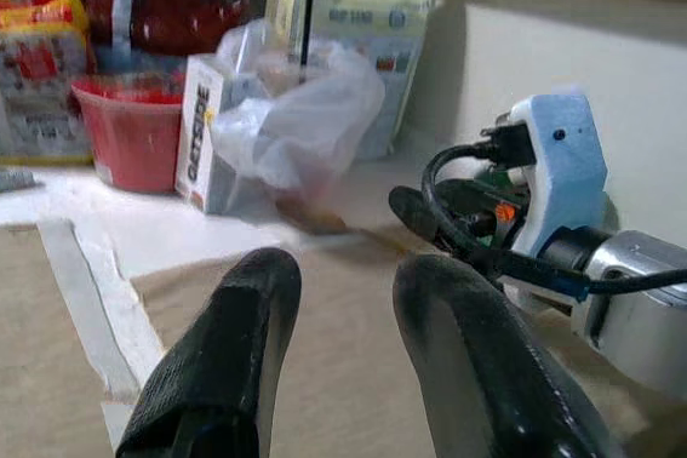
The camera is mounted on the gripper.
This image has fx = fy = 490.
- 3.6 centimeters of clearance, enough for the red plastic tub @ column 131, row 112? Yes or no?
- No.
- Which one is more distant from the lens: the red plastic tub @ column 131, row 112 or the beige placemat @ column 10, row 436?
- The red plastic tub.
